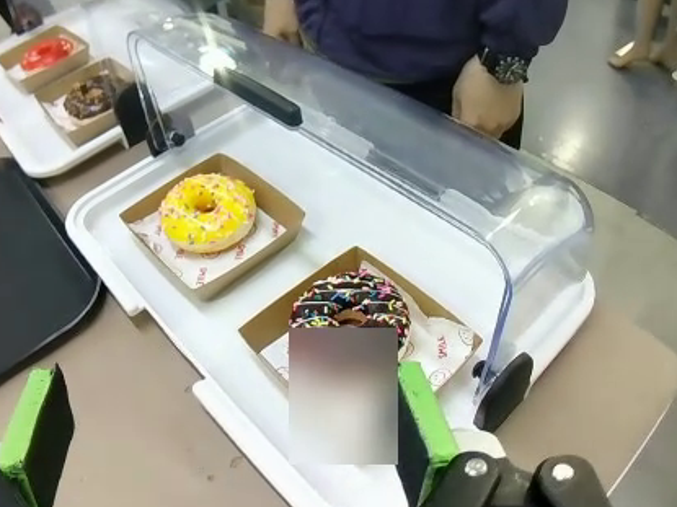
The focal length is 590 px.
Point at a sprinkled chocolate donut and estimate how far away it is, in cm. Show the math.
Position in the image: (348, 299)
Edge pixels: (305, 293), (408, 313)
Span in pixels = √((408 - 305)² + (313 - 293)²) = 105 px
Real span ≈ 8.2 cm
Distance = focal length · real span / span in pixels = 590 · 8.2 / 105 = 46.1 cm
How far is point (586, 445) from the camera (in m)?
0.359
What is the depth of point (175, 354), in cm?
48.8
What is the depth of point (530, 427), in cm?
38.2
